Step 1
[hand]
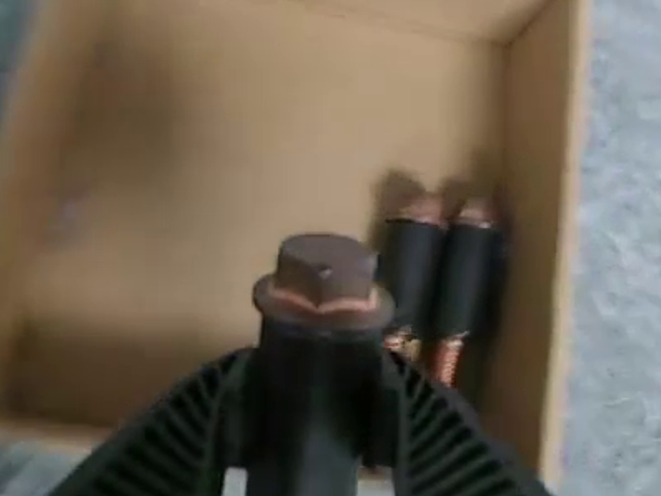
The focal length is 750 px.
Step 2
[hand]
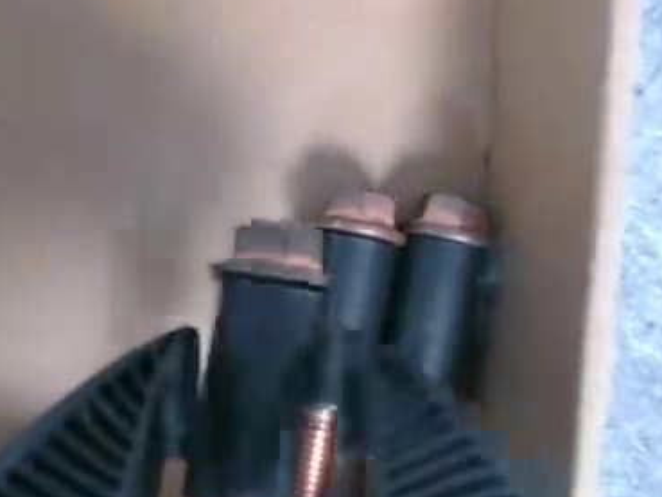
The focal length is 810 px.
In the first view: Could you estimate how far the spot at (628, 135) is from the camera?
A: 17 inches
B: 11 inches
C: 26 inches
B

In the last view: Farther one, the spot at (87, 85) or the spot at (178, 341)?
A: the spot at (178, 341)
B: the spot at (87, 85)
B

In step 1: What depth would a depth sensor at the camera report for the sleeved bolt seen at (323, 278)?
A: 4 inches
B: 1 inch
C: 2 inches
A

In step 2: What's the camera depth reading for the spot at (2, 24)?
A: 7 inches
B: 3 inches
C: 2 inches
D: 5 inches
A

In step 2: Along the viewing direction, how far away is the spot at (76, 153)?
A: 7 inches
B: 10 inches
A

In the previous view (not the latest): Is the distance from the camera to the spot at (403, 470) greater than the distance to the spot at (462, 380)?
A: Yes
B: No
B

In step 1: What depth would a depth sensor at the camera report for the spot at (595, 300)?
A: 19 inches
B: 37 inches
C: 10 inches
C

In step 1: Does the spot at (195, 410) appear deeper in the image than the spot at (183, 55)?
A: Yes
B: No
B

